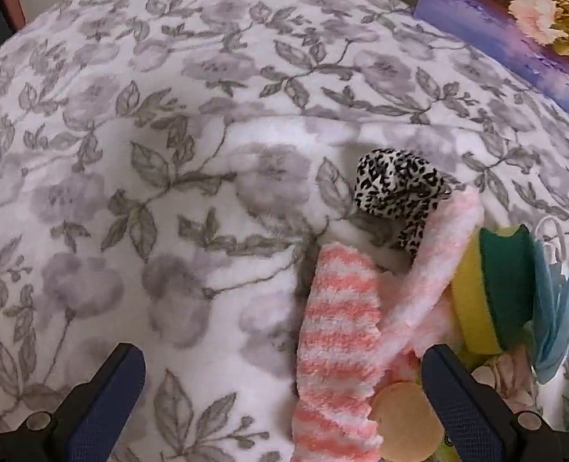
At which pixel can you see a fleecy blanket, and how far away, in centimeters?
(179,176), 26.2 centimeters

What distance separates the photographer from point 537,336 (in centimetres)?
17.6

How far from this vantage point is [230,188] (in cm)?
26.0

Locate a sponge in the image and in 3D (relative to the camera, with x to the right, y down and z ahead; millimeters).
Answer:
[494, 290], at (122, 33, 176)

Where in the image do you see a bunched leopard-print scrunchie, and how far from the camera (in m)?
[397,194], 0.245 m

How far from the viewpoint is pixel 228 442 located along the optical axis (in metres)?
0.186

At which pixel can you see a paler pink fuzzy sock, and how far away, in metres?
(437, 262), 0.179 metres

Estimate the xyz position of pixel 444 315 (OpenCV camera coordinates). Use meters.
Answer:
(0.097, 0.050, 0.192)

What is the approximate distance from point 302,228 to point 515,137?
26.8 cm

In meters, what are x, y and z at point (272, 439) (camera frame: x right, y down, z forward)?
(-0.007, 0.128, 0.189)

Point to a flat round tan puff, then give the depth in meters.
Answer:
(406, 422), 0.173 meters

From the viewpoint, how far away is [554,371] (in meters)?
0.154

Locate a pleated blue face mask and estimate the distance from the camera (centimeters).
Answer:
(560, 308), 17.1 centimeters

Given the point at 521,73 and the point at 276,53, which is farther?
the point at 521,73

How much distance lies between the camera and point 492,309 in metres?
0.171

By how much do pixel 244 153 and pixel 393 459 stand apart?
24.0 centimetres

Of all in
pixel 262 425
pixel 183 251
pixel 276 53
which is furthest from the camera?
pixel 276 53

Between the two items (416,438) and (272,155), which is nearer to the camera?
(416,438)

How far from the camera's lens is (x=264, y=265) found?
0.778ft

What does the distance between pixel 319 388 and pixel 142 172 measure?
20.5 centimetres

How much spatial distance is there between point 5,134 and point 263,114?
0.275m

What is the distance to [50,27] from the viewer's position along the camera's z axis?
1.192 feet

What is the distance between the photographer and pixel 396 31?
0.375 meters
